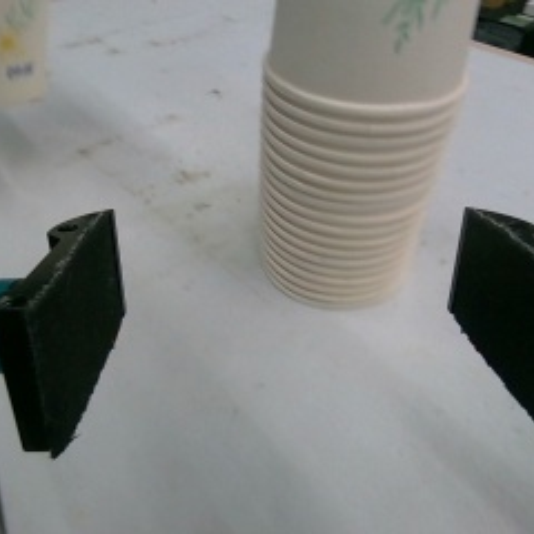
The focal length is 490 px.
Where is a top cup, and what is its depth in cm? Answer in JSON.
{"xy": [366, 50], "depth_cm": 14.0}
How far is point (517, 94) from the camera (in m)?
0.37
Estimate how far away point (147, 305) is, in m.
0.21
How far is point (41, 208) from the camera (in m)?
0.26
